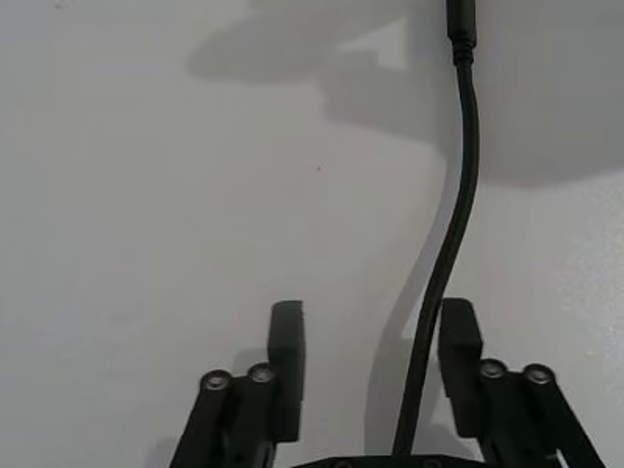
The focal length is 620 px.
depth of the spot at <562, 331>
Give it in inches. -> 7.2 in
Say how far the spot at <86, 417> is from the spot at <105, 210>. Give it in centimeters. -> 6.7 cm
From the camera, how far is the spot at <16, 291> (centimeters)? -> 20.2 cm
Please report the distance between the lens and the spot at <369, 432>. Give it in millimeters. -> 180 mm
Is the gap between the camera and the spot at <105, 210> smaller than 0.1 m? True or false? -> false
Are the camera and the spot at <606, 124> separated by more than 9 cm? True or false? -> true
